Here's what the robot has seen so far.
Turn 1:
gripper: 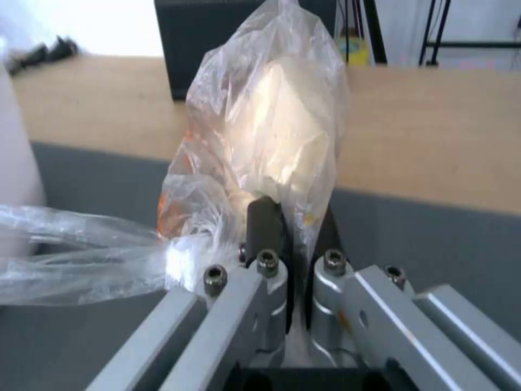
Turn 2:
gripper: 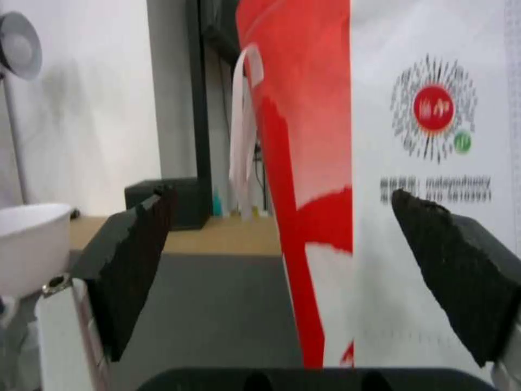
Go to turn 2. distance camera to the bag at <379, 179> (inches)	6.7
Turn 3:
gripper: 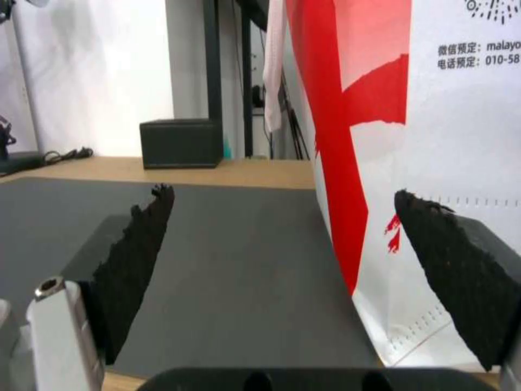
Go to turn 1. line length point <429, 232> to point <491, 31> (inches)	104.8
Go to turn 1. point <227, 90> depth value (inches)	5.7
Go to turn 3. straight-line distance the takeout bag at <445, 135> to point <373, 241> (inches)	2.9
